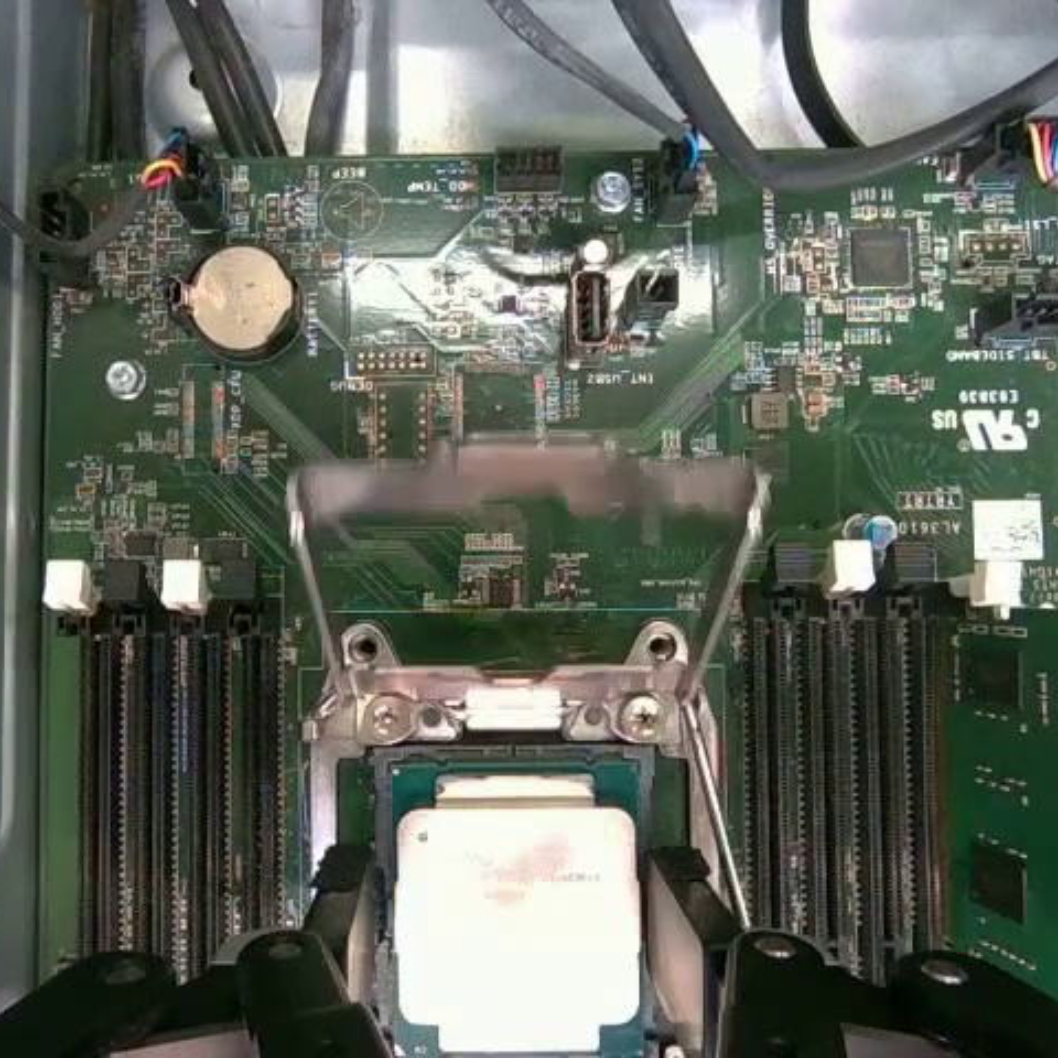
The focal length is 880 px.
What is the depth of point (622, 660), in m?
0.164
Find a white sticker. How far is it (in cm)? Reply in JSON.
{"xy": [1008, 534], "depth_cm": 16.4}
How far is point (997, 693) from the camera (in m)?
0.144
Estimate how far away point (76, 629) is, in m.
0.157
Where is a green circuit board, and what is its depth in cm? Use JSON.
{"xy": [823, 351], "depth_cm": 16.7}
